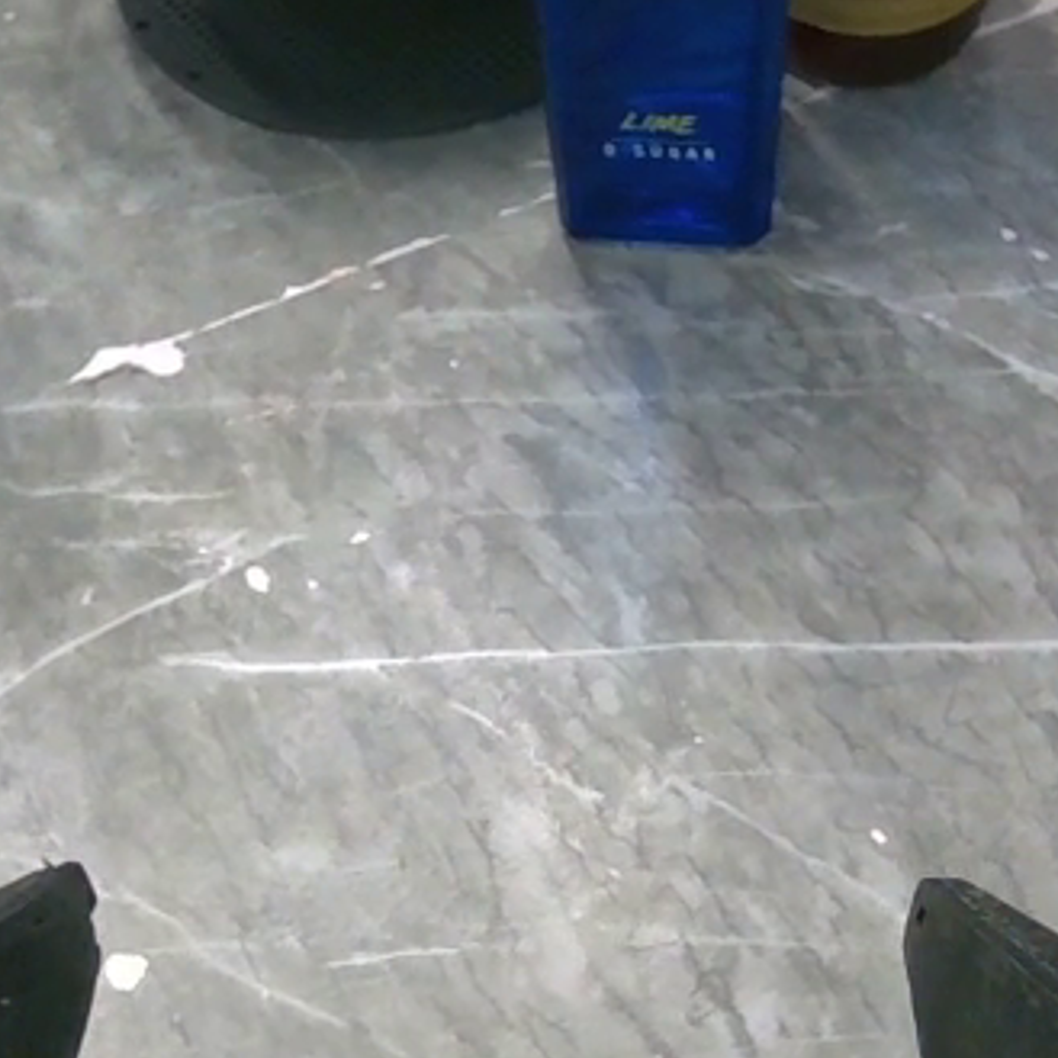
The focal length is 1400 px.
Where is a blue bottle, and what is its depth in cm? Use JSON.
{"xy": [657, 36], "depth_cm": 33.0}
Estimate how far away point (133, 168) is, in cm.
42.5
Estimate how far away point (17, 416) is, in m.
0.397
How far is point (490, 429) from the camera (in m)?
0.380
